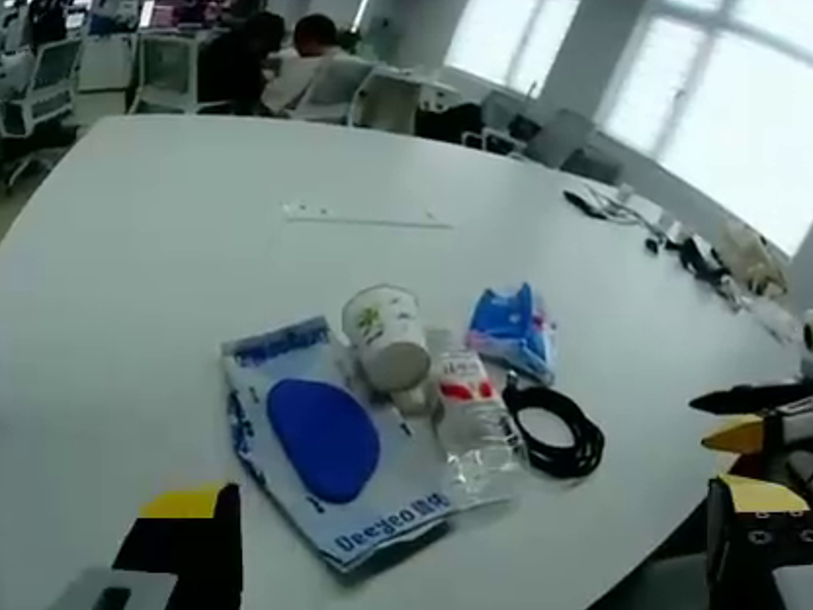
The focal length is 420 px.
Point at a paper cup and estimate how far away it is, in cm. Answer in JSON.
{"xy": [384, 327], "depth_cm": 33.1}
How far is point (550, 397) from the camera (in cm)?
42.3
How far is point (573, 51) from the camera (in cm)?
279.0
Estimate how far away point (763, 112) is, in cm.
177.5
